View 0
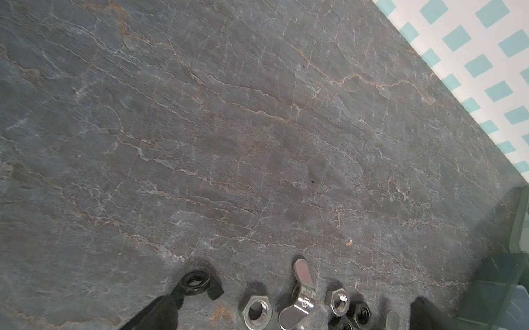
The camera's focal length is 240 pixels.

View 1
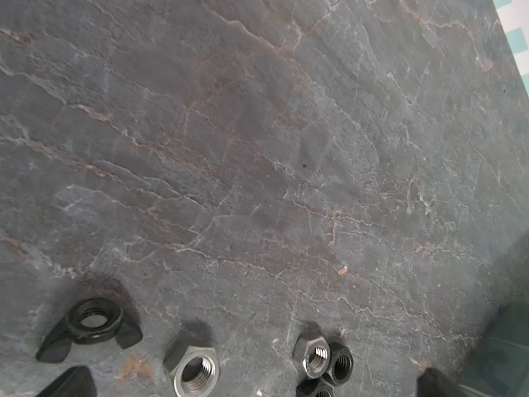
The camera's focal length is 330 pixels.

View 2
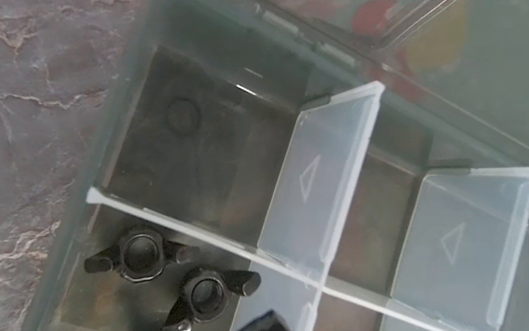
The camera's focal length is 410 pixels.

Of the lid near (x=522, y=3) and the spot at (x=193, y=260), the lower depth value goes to the spot at (x=193, y=260).
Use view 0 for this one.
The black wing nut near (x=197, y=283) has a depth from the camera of 181 mm.
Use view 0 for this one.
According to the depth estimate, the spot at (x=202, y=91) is 232 mm from the camera.
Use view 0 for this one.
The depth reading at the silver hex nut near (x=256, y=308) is 194 mm.
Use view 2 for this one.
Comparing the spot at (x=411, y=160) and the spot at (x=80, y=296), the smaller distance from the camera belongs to the spot at (x=80, y=296).
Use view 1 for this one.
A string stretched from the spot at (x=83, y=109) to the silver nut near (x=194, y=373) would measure 127 mm.
